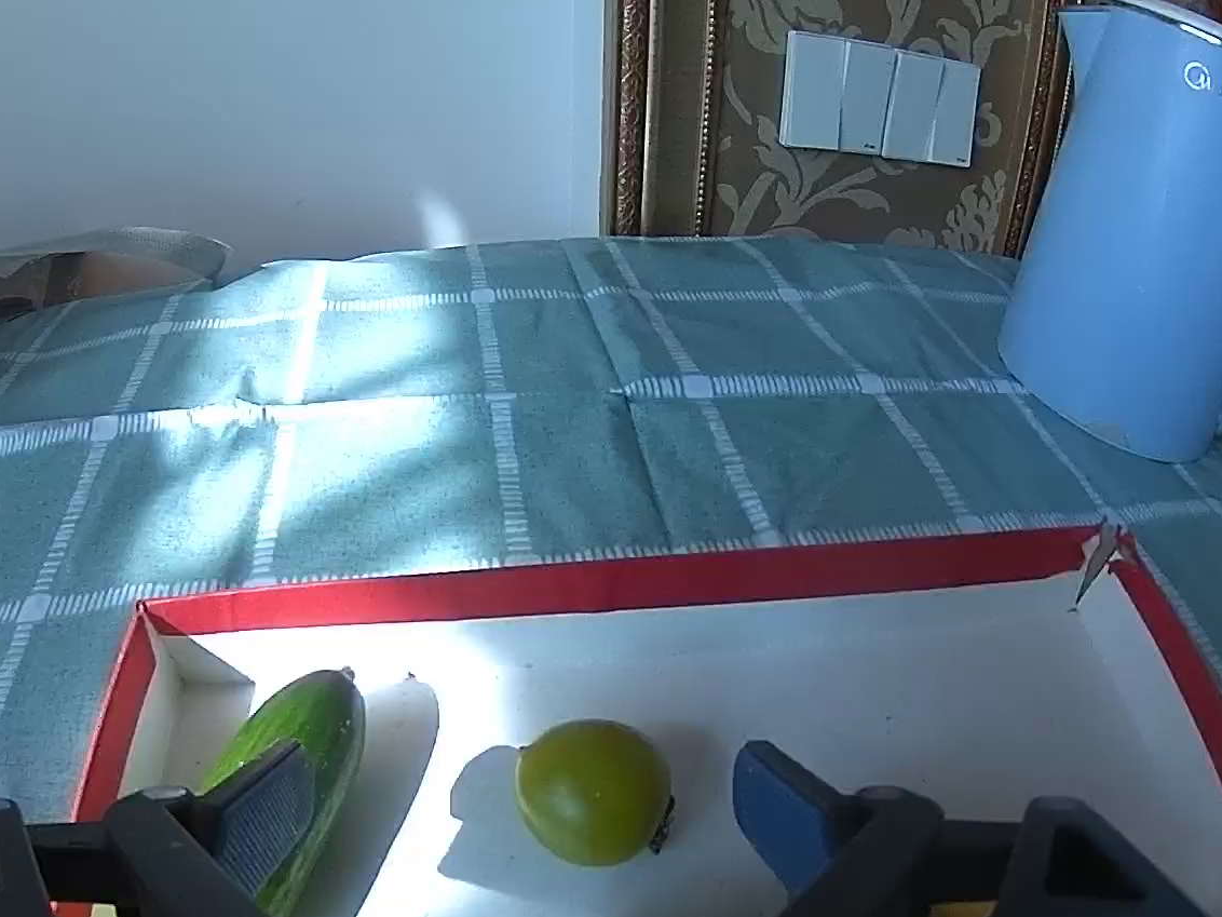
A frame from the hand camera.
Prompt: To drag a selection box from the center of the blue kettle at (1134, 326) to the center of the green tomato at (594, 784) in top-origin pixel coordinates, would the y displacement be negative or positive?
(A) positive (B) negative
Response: (A)

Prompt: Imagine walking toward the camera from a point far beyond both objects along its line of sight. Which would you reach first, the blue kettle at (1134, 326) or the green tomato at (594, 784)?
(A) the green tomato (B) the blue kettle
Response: (B)

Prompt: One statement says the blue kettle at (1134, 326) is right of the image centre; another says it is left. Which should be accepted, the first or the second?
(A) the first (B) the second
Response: (A)

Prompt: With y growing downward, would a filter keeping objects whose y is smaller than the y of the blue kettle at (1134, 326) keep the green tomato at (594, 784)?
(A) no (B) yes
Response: (A)

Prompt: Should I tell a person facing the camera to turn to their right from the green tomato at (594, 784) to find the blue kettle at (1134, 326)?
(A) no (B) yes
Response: (A)

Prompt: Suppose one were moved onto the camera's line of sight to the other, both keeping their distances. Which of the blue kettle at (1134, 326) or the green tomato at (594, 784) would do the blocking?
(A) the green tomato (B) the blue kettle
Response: (A)

